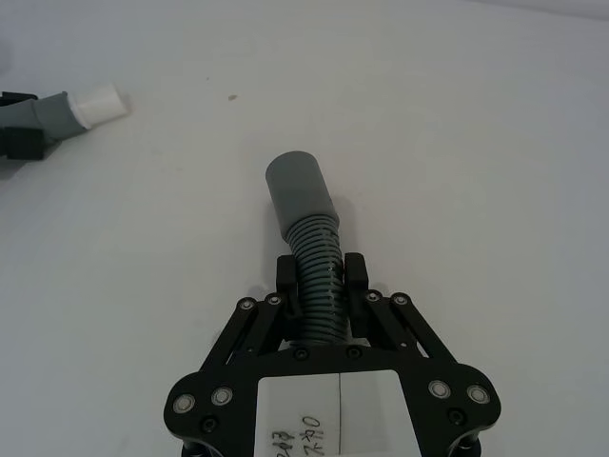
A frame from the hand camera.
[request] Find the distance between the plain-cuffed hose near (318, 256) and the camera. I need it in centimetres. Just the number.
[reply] 16.2
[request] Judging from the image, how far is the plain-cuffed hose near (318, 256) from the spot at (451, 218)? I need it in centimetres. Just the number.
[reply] 6.9
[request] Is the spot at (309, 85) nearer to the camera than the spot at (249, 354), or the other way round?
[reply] spot at (249, 354)
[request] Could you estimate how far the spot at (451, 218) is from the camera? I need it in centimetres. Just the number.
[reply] 17.9
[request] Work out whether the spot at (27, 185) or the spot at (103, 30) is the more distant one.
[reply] spot at (103, 30)
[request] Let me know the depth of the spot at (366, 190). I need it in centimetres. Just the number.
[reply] 18.9
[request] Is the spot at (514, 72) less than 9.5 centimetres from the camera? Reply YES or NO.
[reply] NO.
